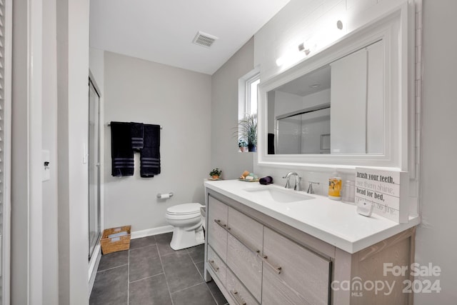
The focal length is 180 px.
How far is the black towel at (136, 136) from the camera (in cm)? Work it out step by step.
Endpoints: (137, 122), (137, 150)
Physical size ≈ 36.6 cm
Apparent size = 150 - 122 = 28 px
Distance = focal length · physical size / apparent size = 180 · 36.6 / 28 = 235.3 cm
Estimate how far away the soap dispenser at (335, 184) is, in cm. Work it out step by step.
Endpoints: (336, 171), (334, 199)
Physical size ≈ 16.8 cm
Apparent size = √((336 - 334)² + (199 - 171)²) = 28 px
Distance = focal length · physical size / apparent size = 180 · 16.8 / 28 = 108.0 cm
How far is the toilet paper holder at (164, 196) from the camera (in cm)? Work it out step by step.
Endpoints: (156, 197), (173, 195)
Physical size ≈ 23.3 cm
Apparent size = √((173 - 156)² + (197 - 195)²) = 17 px
Distance = focal length · physical size / apparent size = 180 · 23.3 / 17 = 246.7 cm
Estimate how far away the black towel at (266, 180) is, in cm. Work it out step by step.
Endpoints: (259, 182), (272, 178)
Physical size ≈ 12.4 cm
Apparent size = √((272 - 259)² + (182 - 178)²) = 14 px
Distance = focal length · physical size / apparent size = 180 · 12.4 / 14 = 159.4 cm
